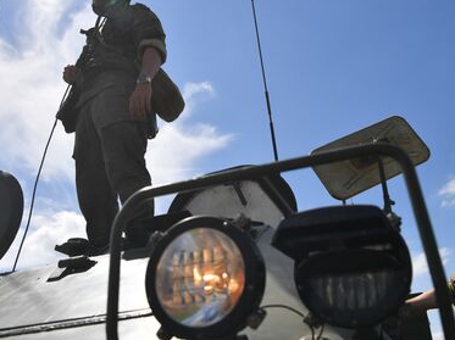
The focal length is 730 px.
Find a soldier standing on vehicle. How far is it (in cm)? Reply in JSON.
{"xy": [114, 107], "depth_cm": 395.2}
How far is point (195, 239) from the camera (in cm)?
214.8
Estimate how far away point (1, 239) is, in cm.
394.1
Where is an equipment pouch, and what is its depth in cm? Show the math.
Location: (70, 110)
Edge pixels: (66, 131), (73, 87)
Size in pixels = √((73 − 66)² + (131 − 87)²) = 45 px
Physical size ≈ 26.4 cm
Depth = focal length × physical size / size in pixels = 730 × 26.4 / 45 = 428.3 cm
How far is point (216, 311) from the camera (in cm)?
212.9
